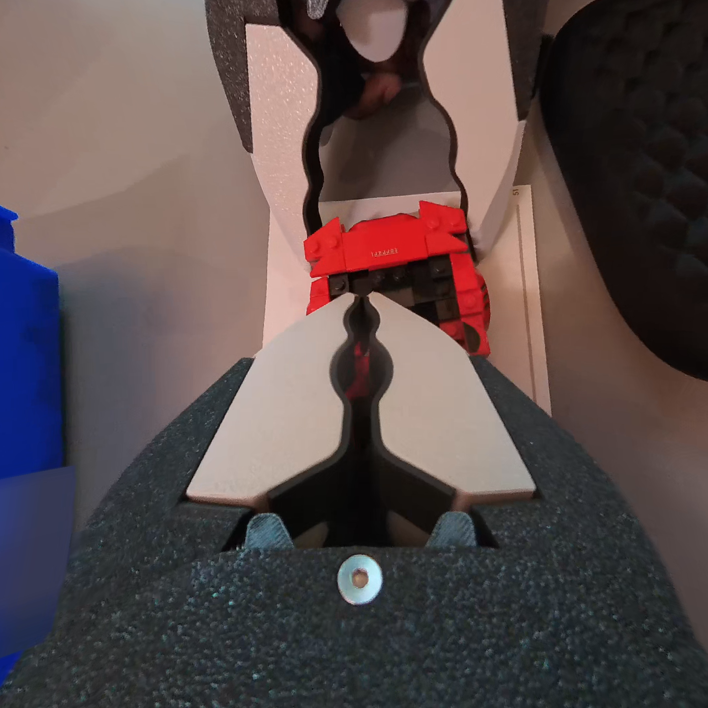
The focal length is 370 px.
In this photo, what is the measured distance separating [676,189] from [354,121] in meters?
0.148

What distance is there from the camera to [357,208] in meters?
0.179

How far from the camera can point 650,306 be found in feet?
0.460

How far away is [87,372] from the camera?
0.196 meters

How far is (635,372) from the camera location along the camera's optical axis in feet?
0.488

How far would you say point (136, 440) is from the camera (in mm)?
187

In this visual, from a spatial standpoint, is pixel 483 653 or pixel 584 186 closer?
pixel 483 653

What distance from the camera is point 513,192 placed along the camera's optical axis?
16.6cm

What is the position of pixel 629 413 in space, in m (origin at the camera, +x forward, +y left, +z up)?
(0.148, -0.110, -0.022)

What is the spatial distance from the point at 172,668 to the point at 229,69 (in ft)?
0.523

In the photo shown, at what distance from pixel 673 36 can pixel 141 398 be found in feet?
0.955

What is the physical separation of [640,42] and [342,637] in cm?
23.0

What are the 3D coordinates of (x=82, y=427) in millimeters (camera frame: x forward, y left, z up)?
(193, 137, -35)

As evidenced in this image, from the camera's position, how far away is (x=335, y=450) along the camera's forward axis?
2.92 inches

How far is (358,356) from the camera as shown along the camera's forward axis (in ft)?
0.479

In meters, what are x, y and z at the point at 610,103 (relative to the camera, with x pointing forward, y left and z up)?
(0.144, -0.108, 0.107)

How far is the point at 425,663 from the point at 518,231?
16.4 cm

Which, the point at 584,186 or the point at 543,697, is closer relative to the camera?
the point at 543,697

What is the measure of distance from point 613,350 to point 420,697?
15.3 centimetres

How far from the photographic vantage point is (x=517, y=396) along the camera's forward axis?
84 millimetres
